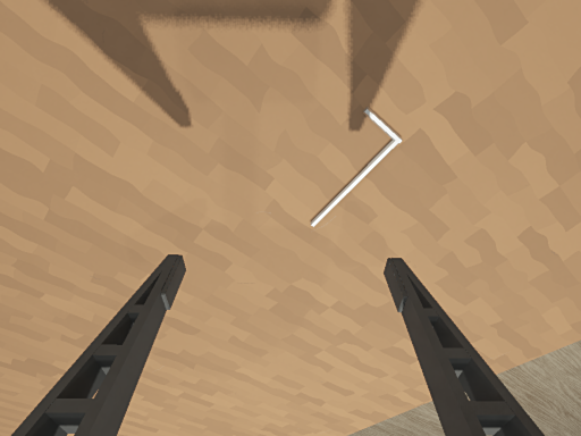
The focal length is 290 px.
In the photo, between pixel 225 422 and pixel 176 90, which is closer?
pixel 176 90

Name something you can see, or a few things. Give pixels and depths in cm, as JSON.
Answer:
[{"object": "hex key", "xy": [369, 166], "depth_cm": 18.0}]

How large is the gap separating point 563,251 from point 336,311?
187 mm

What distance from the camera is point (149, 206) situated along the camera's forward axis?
0.200m

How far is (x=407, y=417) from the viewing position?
6.822ft

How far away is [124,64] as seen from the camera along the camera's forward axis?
5.93 inches

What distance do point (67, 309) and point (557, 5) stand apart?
0.402 m

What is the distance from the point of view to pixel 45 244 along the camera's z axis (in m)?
0.219

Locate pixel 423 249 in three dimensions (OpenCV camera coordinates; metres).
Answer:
(0.104, 0.024, 0.223)

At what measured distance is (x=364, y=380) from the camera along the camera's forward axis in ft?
1.103

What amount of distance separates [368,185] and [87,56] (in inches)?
6.88

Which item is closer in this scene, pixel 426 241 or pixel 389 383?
pixel 426 241

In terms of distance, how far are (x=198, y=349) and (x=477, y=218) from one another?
0.285 metres

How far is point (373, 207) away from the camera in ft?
0.659

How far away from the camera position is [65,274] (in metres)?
0.237

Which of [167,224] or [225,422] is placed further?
[225,422]

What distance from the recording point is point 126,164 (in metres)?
0.182

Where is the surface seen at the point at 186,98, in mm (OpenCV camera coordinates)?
(-58, -67, 160)
